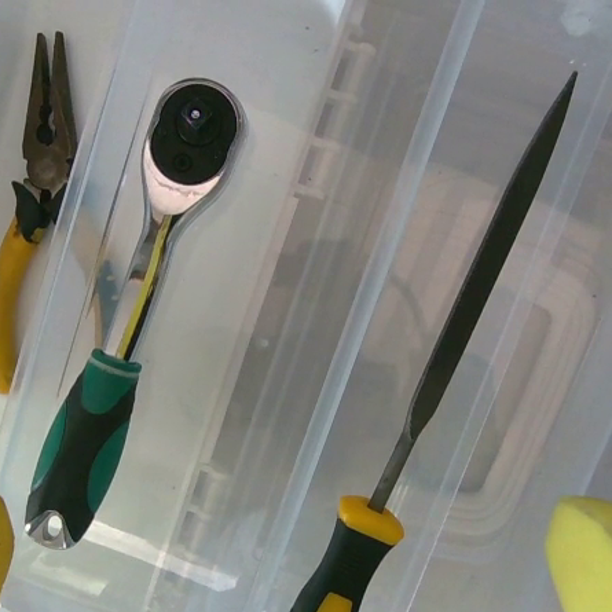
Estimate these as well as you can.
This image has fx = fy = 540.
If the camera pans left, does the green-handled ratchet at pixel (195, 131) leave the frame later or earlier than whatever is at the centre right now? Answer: later
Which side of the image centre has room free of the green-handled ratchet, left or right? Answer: right
